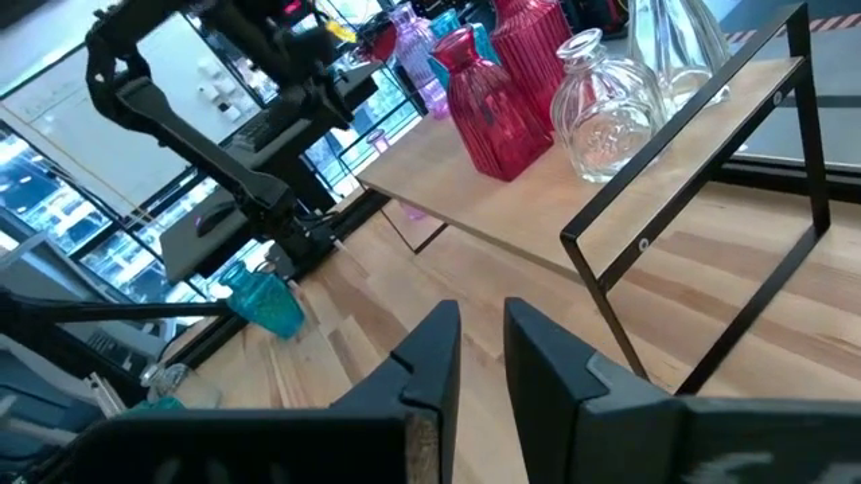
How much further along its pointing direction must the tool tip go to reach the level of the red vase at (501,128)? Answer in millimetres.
It's 244 mm.

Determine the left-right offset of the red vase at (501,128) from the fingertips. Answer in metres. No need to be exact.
Close to 0.04 m right.

